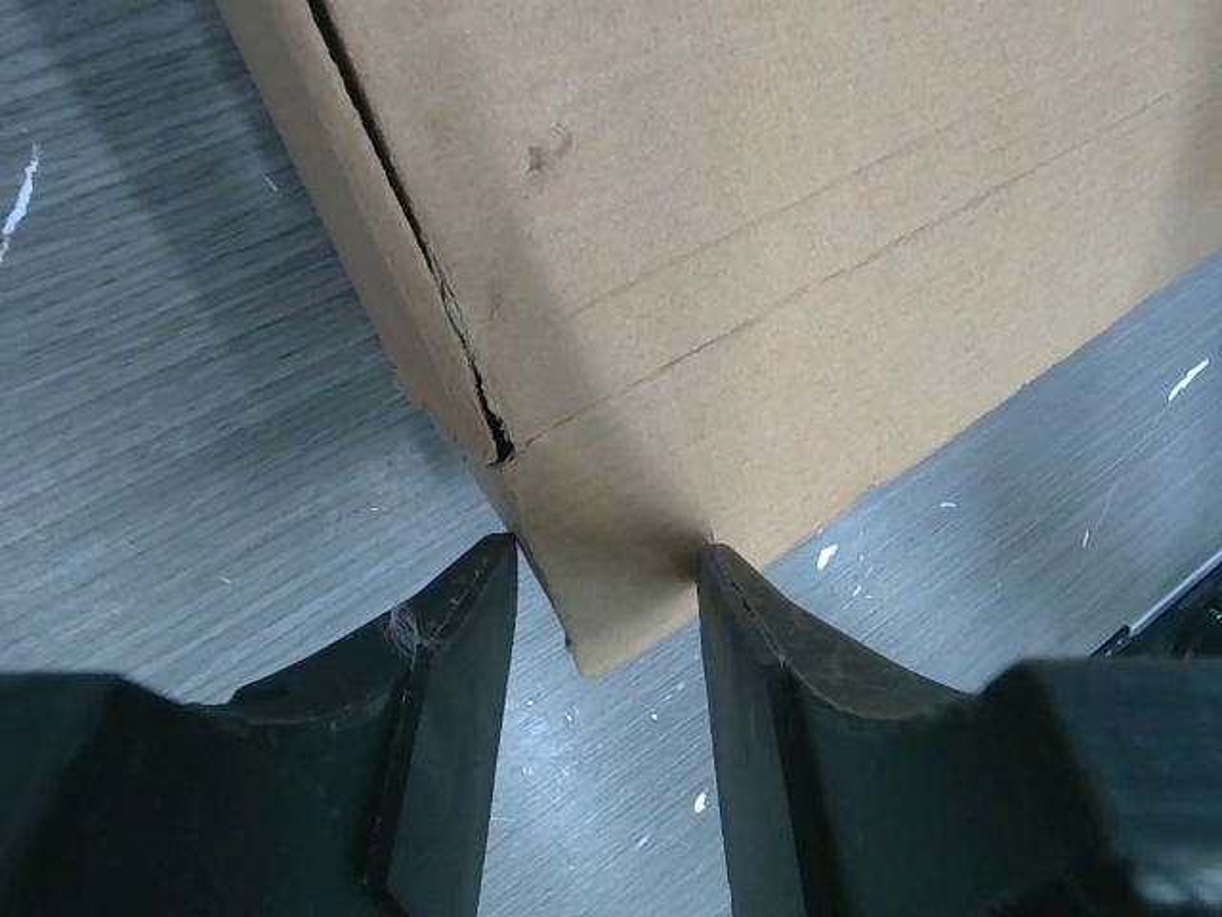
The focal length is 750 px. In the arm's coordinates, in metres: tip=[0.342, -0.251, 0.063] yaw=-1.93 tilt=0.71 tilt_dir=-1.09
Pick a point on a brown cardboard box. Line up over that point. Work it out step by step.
Brown cardboard box: pixel (697, 262)
Going straight down, the gripper lands at: (600, 546)
Gap right in the picture ~ 0.012 m
Gap up in the picture ~ 0.056 m
Picture right, in the arm's axes = (cos(yaw), sin(yaw)) = (cos(-1.93), sin(-1.93)) = (-0.352, -0.936)
Picture up, in the arm's axes = (-sin(yaw), cos(yaw)) = (0.936, -0.352)
Move = gap right * picture right + gap up * picture up = 0.012 * (-0.352, -0.936) + 0.056 * (0.936, -0.352) = (0.048, -0.031) m
Target = tip + move = (0.342, -0.251) + (0.048, -0.031) = (0.390, -0.282) m
Length of the move = sqrt(0.048**2 + (-0.031)**2) = 0.057 m
Lined up before the move (within 0.02 m)? 0.057 >= 0.02, so no
